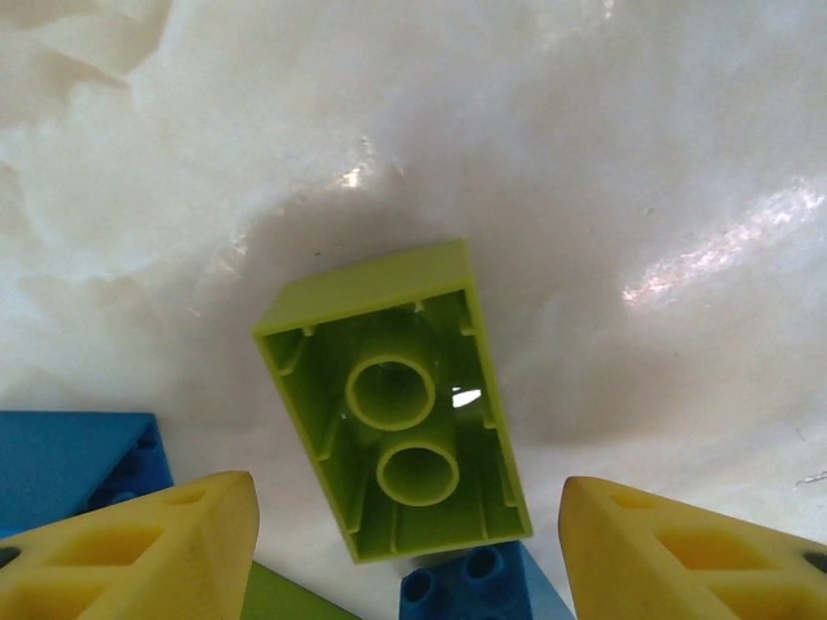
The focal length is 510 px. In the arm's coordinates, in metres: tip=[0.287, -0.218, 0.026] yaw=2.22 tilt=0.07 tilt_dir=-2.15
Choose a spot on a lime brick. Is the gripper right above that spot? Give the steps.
Lime brick: at (394, 402)
Going straight down, the gripper lands at: (409, 499)
Offset right in the picture ≈ -0.002 m
Offset up in the picture ≈ 0.023 m
Picture right, in the arm's axes = (cos(yaw), sin(yaw)) = (cos(2.22), sin(2.22)) = (-0.605, 0.797)
Picture up, in the arm's axes = (-sin(yaw), cos(yaw)) = (-0.797, -0.605)
Move = offset right × picture right + offset up × picture up = -0.002 × (-0.605, 0.797) + 0.023 × (-0.797, -0.605) = (-0.017, -0.016) m
Goal = tip + move = (0.287, -0.218) + (-0.017, -0.016) = (0.270, -0.234) m
Length of the move = √((-0.017)² + (-0.016)²) = 0.023 m
Lined up (within 0.02 m)? 0.023 ≥ 0.02, so no
